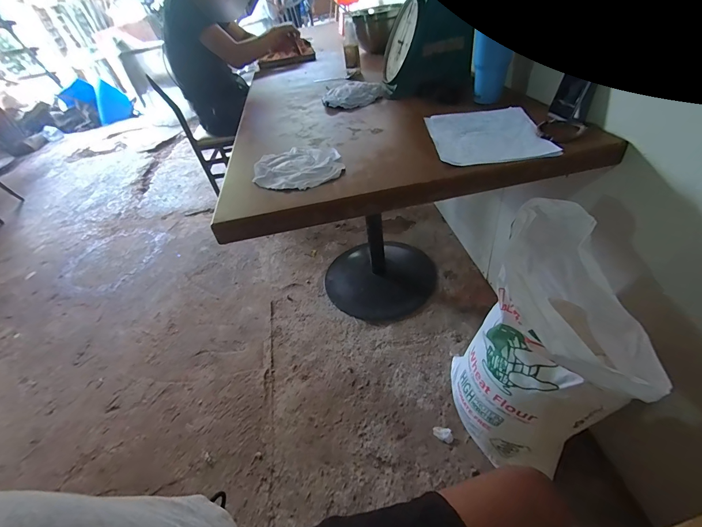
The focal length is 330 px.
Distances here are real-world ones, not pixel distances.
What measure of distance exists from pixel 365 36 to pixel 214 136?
0.944m

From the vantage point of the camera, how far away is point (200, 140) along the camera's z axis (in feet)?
6.016

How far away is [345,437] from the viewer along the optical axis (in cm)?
100.2

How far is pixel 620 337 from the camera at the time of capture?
1.782ft

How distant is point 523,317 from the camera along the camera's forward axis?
567mm

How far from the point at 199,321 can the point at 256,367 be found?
1.314 feet

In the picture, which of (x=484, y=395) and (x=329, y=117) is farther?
(x=329, y=117)

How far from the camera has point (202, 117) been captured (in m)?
1.793

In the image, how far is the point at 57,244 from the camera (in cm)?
202.9

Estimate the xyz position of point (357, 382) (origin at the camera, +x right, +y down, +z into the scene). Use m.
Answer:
(0.023, 0.405, 1.128)

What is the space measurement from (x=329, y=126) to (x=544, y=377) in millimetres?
778

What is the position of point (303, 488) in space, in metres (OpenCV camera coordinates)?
(-0.133, 0.628, 0.927)

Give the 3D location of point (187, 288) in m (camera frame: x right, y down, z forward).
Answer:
(-0.789, 0.121, 1.600)

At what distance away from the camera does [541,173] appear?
25.10 inches

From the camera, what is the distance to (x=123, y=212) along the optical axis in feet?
7.371

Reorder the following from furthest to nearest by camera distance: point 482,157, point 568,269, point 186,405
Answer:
1. point 186,405
2. point 568,269
3. point 482,157

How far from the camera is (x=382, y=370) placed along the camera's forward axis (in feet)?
3.756

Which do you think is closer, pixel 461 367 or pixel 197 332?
pixel 461 367

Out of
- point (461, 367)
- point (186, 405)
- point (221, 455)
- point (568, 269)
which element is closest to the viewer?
point (568, 269)

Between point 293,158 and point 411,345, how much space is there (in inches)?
30.91

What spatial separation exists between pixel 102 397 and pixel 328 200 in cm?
120.7

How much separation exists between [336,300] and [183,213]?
1.318 metres
